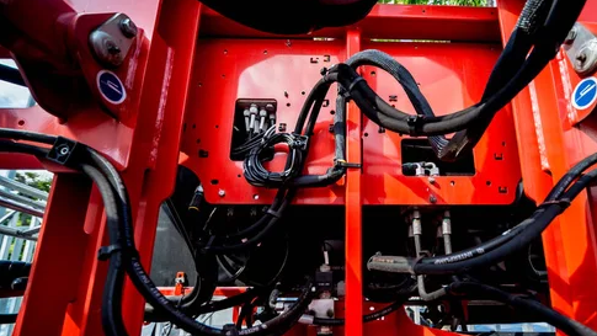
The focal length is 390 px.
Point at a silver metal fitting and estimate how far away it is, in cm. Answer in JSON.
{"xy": [113, 40], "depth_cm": 92.3}
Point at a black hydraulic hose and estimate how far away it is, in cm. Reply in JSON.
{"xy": [163, 304], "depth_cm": 78.0}
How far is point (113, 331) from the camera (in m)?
0.734
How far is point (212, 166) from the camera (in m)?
1.214
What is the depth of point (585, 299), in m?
0.908
